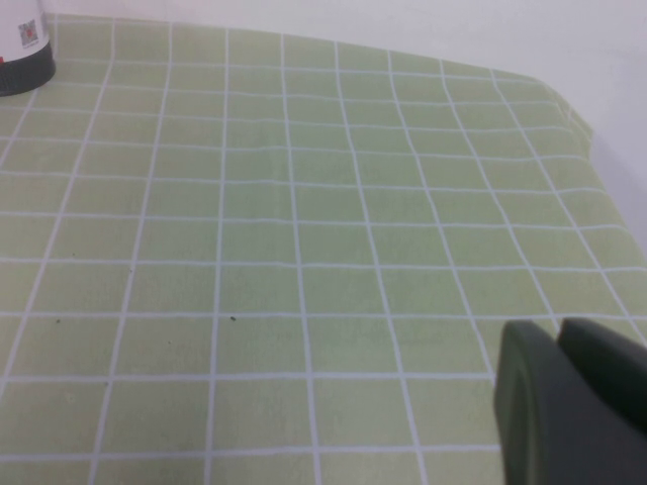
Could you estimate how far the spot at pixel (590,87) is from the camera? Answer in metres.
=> The camera is 0.568 metres from the spot at pixel (590,87).
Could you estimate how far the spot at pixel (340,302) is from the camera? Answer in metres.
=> The camera is 0.355 metres from the spot at pixel (340,302).
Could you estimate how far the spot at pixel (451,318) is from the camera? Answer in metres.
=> The camera is 0.357 metres from the spot at pixel (451,318).
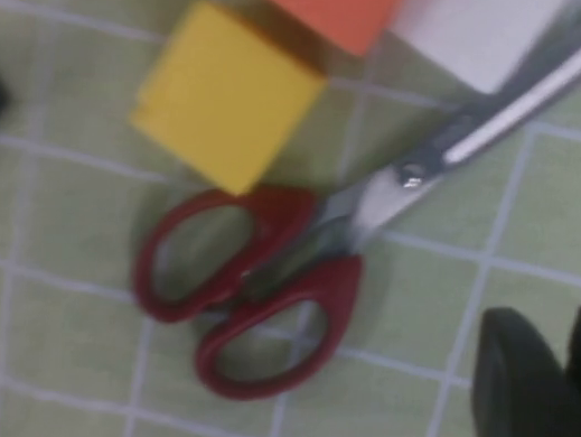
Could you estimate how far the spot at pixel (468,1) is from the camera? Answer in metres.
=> The camera is 0.169 metres from the spot at pixel (468,1).
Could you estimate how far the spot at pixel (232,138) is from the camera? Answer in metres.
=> The camera is 0.170 metres from the spot at pixel (232,138).
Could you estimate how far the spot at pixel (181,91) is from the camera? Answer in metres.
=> The camera is 0.170 metres from the spot at pixel (181,91).
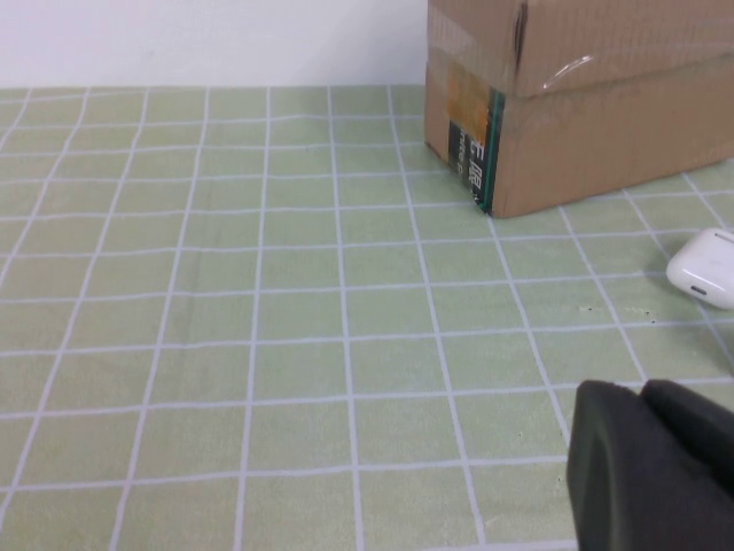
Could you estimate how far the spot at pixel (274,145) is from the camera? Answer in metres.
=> The camera is 0.524 metres from the spot at pixel (274,145).
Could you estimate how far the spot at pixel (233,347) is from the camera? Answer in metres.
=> The camera is 0.366 metres from the spot at pixel (233,347).
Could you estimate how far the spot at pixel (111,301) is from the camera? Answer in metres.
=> The camera is 0.394 metres from the spot at pixel (111,301).
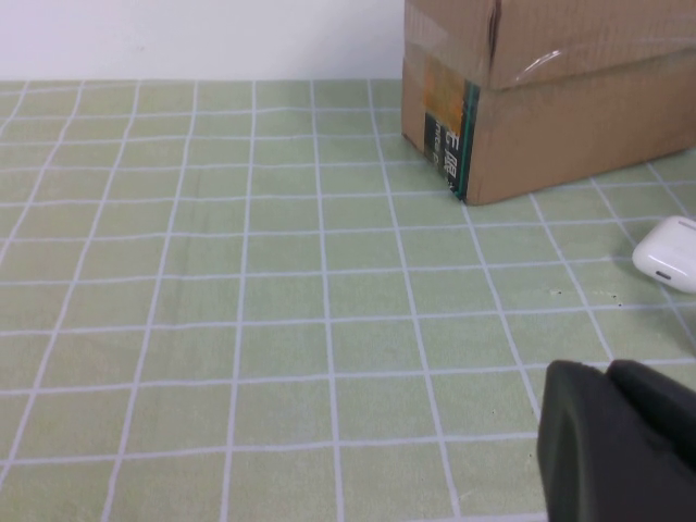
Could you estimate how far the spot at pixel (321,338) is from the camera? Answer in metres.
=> The camera is 0.358 metres from the spot at pixel (321,338).
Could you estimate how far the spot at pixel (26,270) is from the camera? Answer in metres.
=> The camera is 0.401 metres from the spot at pixel (26,270).
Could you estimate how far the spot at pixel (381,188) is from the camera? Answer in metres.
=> The camera is 0.466 metres from the spot at pixel (381,188).
